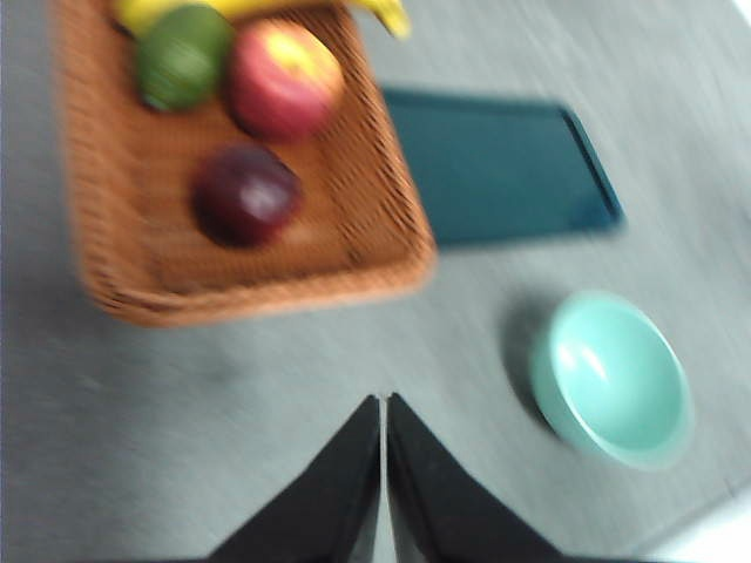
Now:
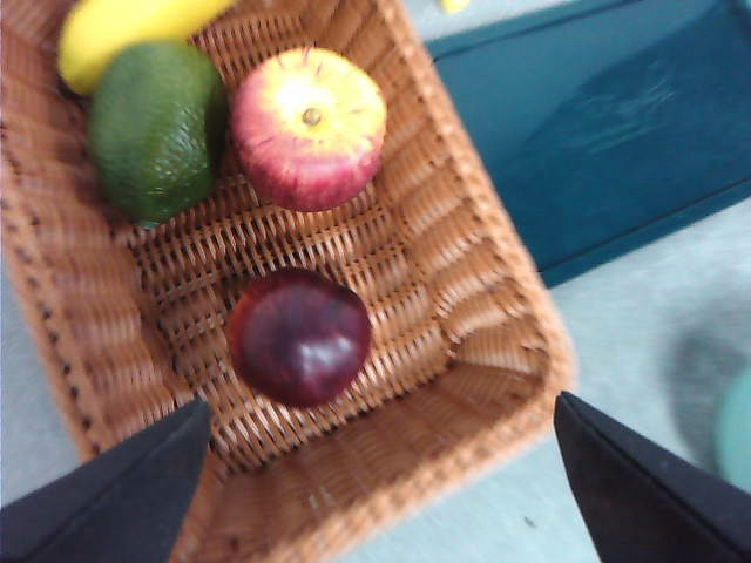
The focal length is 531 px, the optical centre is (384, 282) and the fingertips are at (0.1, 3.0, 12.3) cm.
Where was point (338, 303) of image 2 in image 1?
[280, 169]
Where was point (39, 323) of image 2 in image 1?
[68, 114]
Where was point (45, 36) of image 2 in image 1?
out of view
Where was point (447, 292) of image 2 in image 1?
[355, 218]
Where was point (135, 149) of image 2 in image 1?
[165, 45]
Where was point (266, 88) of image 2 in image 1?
[269, 38]
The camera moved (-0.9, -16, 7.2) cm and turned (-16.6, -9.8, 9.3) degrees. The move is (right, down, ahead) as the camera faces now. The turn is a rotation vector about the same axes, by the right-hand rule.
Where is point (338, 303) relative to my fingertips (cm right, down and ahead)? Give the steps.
Match in image 1: (280, 169)
Lens distortion: small
With the camera's turn undone = (280, 169) rotated by (16.6, 9.8, -9.3) degrees = (335, 11)
Disparity in y = 11 - 303 = -292 px
Pixels from centre = 11 - 282 = -271 px
Depth = (focal length · move down - pixels from centre · move ahead) / disparity = (531 · (-16) - (-271) · 7.2) / (-292) = (-8496 - (-1951.2)) / (-292) = -6544.8 / (-292) = 22.4 cm
Right of the camera = (x - centre x) · depth / focal length = (338 - 384) · 22.4 / 531 = -1.9 cm
Down from the camera = (y - centre y) · depth / focal length = (303 - 282) · 22.4 / 531 = 0.9 cm
Offset = (right, down, depth) - fingertips = (-1.9, 0.9, 22.4) - (0.1, 3.0, 12.3) = (-2.0, -2.1, 10.1) cm
Would closing now pinch that exact spot? no
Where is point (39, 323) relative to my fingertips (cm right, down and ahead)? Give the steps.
Match in image 1: (68, 114)
Lens distortion: small
With the camera's turn undone = (68, 114) rotated by (16.6, 9.8, -9.3) degrees = (115, 0)
Disparity in y = 0 - 323 = -323 px
Pixels from centre = 0 - 282 = -282 px
Depth = (focal length · move down - pixels from centre · move ahead) / disparity = (531 · (-16) - (-282) · 7.2) / (-323) = (-8496 - (-2030.4)) / (-323) = -6465.6 / (-323) = 20.0 cm
Right of the camera = (x - centre x) · depth / focal length = (39 - 384) · 20.0 / 531 = -13.0 cm
Down from the camera = (y - centre y) · depth / focal length = (323 - 282) · 20.0 / 531 = 1.5 cm
Offset = (right, down, depth) - fingertips = (-13.0, 1.5, 20.0) - (0.1, 3.0, 12.3) = (-13.1, -1.5, 7.7) cm
Would closing now pinch that exact spot? no
